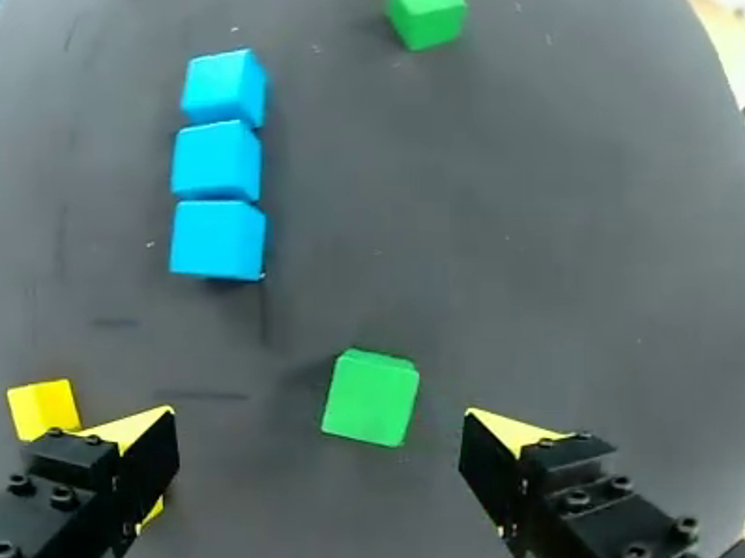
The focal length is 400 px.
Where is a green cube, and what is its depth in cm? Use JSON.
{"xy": [371, 397], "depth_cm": 13.4}
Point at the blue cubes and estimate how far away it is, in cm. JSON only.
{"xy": [216, 160], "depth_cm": 15.6}
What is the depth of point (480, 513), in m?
0.15
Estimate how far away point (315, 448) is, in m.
0.17
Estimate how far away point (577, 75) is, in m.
0.16
